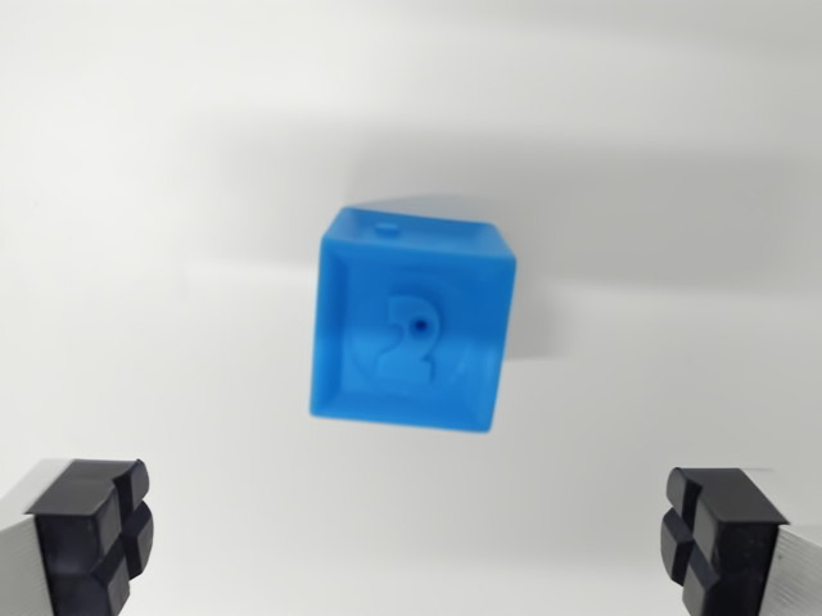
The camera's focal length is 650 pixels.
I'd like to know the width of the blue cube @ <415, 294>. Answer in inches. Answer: About 2.1 in across.
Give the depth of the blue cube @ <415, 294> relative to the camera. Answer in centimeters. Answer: It's roughly 18.2 cm from the lens.
